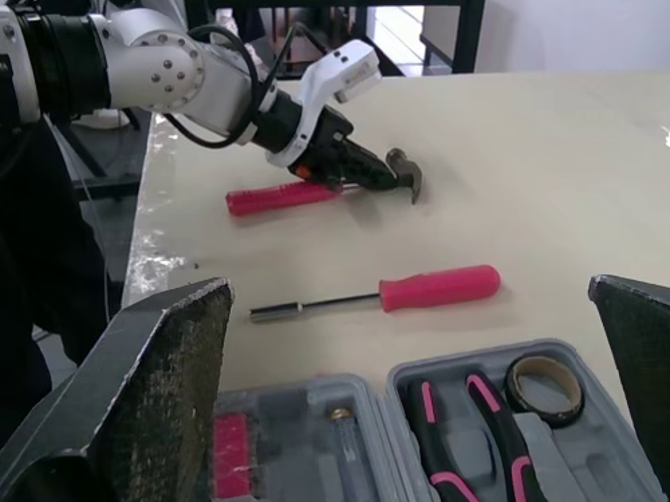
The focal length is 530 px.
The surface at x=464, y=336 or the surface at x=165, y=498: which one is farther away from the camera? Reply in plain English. The surface at x=464, y=336.
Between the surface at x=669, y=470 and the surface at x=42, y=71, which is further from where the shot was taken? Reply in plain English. The surface at x=42, y=71 is more distant.
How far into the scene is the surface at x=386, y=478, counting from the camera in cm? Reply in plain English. Roughly 23.7 centimetres from the viewpoint.
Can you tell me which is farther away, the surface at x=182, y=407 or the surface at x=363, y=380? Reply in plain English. The surface at x=363, y=380 sits farther back.
